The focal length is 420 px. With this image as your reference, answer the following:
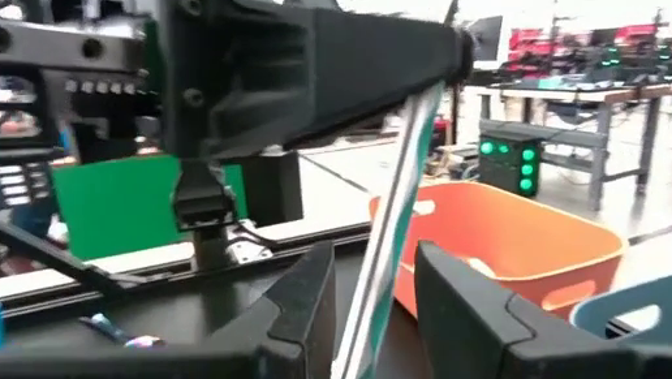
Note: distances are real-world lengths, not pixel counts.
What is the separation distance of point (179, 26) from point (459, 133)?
14.551 ft

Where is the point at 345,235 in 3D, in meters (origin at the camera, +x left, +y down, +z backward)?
(-0.017, 0.081, -0.756)

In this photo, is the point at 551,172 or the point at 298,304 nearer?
the point at 298,304

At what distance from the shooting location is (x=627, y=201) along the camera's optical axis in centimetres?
309.3

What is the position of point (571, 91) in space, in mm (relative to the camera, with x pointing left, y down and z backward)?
(-1710, -711, -3087)

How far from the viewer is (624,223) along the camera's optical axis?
2732mm

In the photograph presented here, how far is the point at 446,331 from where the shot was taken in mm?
84

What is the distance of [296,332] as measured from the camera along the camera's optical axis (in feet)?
0.203

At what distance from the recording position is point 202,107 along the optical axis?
0.125 metres

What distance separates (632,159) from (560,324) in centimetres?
406.5

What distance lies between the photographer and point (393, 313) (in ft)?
1.705

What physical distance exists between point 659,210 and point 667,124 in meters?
3.368

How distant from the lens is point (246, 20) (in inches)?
4.69

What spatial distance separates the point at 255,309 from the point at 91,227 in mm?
1855

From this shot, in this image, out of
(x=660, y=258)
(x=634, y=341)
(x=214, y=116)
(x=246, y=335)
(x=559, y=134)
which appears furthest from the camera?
(x=559, y=134)

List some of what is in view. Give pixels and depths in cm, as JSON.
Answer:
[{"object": "handle", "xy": [361, 344], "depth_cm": 12.8}]

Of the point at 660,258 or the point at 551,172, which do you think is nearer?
the point at 660,258

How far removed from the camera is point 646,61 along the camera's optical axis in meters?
3.208
